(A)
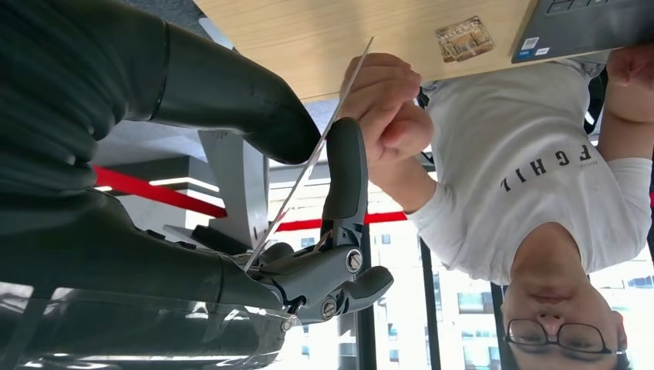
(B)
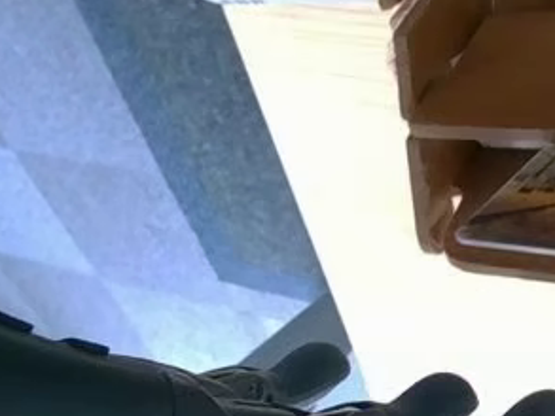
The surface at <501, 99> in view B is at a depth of 7.2 in.
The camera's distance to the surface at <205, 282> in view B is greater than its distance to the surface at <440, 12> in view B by 87.0 in.
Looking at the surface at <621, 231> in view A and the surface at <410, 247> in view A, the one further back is the surface at <410, 247> in view A.
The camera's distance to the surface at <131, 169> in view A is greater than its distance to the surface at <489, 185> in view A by 116.7 in.
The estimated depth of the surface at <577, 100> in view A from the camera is 24.8 in.
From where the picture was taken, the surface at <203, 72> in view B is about 68.3 in away.
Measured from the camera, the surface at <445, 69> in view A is 20.8 in away.
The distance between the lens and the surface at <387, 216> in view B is 17.0 in.
